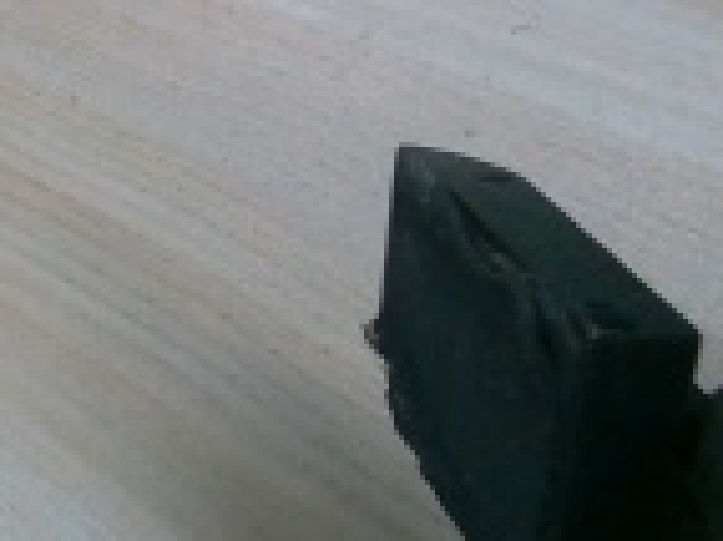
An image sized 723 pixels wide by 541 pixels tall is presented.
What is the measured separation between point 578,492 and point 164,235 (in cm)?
8.2

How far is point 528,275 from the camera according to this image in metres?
0.077

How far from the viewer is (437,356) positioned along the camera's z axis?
0.289 ft

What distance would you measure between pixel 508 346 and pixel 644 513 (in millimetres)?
13

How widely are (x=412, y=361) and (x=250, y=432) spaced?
45 millimetres

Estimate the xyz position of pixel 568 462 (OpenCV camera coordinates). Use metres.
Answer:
(0.012, 0.012, 0.074)

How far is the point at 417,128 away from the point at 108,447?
2.22 inches

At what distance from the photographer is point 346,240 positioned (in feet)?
0.466

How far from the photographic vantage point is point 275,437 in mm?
132

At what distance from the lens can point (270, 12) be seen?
0.159 meters

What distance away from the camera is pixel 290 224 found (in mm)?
144

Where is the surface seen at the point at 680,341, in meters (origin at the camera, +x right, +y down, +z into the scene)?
(0.018, 0.004, 0.072)

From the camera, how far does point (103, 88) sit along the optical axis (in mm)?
158

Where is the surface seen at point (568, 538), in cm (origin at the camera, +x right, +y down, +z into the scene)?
(1.2, 1.7, 7.7)

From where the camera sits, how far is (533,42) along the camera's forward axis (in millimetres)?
150

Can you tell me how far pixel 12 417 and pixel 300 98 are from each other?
0.058 m

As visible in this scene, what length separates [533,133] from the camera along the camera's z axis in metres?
0.144

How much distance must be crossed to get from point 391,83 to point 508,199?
0.219ft
